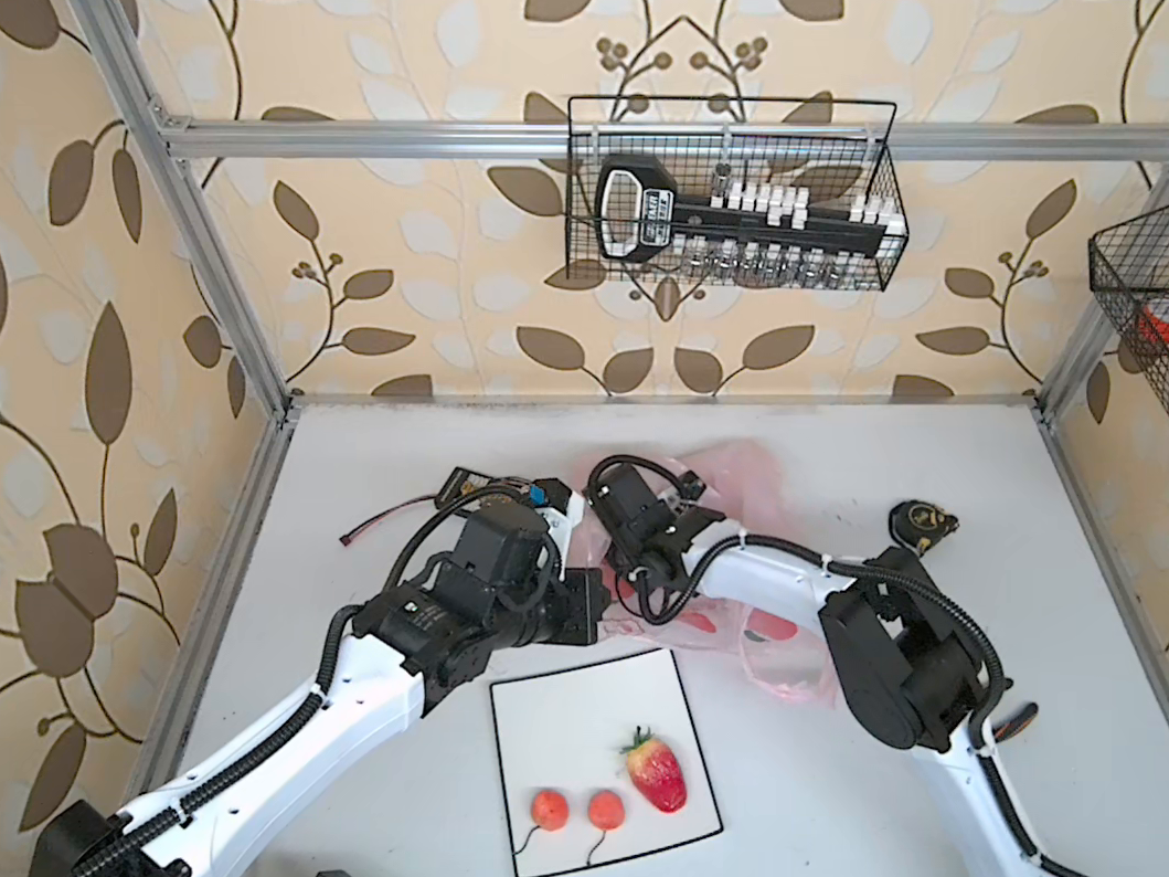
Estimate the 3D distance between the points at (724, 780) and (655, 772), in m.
0.09
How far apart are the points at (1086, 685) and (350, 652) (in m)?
0.83
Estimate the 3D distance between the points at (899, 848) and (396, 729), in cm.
56.5
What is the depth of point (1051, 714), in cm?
89.7
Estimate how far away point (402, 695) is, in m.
0.53
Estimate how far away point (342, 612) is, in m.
0.56
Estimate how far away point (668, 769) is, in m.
0.83
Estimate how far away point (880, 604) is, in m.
0.64
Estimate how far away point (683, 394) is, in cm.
126.2
